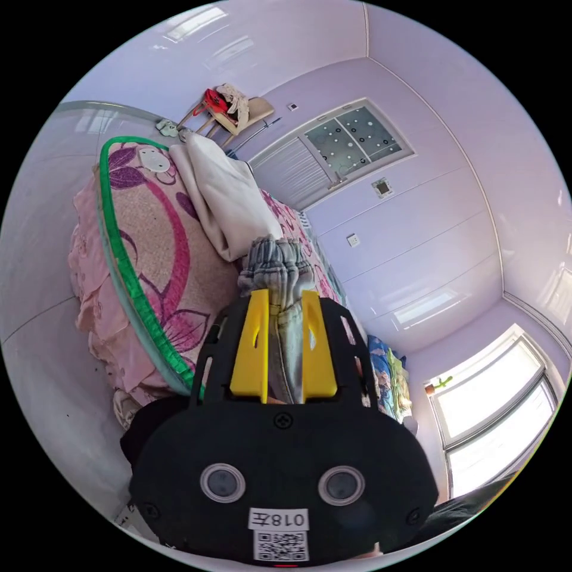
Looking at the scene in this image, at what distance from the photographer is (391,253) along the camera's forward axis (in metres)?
1.761

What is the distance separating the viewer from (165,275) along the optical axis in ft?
0.665

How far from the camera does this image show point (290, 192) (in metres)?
1.864

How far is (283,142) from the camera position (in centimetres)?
165.2

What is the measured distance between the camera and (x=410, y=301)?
1.860 meters

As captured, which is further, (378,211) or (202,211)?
(378,211)

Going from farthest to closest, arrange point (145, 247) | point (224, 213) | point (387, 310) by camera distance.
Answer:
point (387, 310) > point (224, 213) > point (145, 247)

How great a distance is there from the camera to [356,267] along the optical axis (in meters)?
1.934

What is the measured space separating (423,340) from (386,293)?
1.053 meters

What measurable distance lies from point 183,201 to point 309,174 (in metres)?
1.978

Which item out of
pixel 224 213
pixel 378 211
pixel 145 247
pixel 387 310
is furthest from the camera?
pixel 387 310

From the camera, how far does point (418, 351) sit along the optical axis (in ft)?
6.559

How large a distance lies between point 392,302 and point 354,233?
1.026 meters

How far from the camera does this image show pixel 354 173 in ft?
5.214

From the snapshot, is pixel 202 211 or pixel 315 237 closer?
pixel 202 211

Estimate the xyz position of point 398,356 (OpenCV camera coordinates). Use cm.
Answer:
(167.5, 99.2, 209.3)

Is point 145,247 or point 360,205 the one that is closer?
point 145,247

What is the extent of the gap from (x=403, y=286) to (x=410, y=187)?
1.231 metres

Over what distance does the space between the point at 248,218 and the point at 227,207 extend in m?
0.049

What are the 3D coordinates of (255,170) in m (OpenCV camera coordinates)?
(-0.425, -1.583, 1.857)

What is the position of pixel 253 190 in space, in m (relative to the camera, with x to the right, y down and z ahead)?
(-0.093, -0.272, 0.407)

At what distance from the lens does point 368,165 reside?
150.9 centimetres

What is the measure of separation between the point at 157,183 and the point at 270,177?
2067mm
